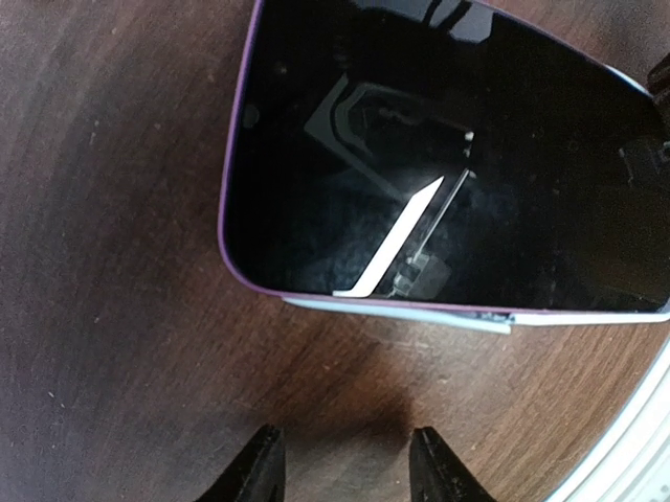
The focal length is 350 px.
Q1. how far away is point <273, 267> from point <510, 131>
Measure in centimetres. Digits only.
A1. 6.1

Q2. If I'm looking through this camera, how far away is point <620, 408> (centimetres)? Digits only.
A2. 10.8

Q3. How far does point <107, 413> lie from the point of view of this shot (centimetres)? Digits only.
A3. 9.3

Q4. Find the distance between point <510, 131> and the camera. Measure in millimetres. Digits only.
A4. 72

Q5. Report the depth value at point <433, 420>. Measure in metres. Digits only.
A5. 0.100

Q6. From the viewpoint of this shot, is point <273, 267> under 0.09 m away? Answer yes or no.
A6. yes

